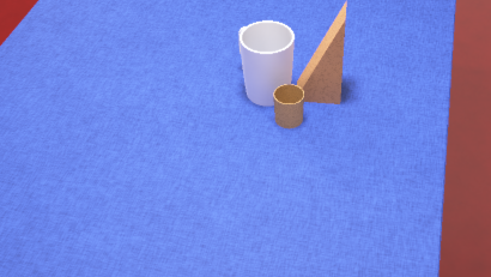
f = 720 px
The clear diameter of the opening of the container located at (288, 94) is 4 cm.
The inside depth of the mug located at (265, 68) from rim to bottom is 10 cm.
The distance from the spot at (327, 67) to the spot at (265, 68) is 9 cm.
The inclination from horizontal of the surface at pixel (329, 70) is 90 degrees.
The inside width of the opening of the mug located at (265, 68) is 7 cm.
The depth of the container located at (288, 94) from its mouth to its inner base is 4 cm.
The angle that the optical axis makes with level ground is 45 degrees.
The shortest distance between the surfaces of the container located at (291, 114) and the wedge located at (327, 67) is 2 cm.
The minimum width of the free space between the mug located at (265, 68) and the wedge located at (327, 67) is 1 cm.
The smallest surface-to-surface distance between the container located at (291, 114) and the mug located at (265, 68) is 1 cm.
